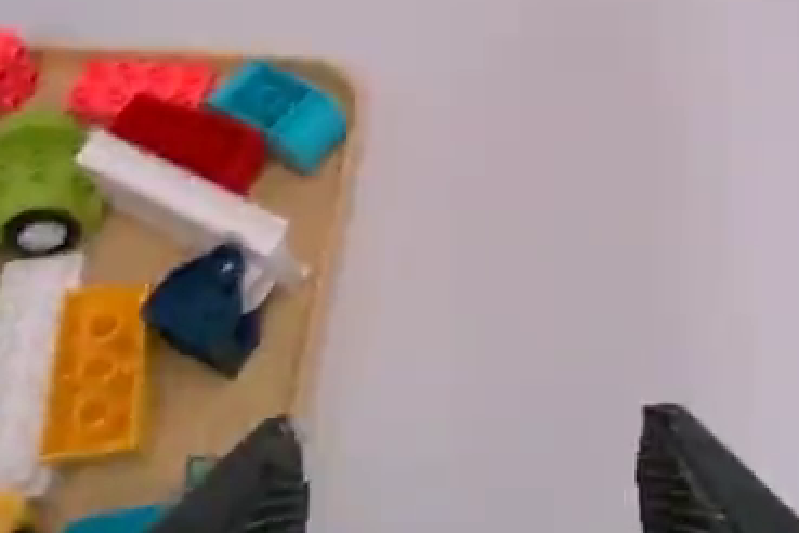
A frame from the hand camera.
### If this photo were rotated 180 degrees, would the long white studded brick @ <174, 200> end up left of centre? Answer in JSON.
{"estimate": "no"}

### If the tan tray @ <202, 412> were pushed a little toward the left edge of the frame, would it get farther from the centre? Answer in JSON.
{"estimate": "yes"}

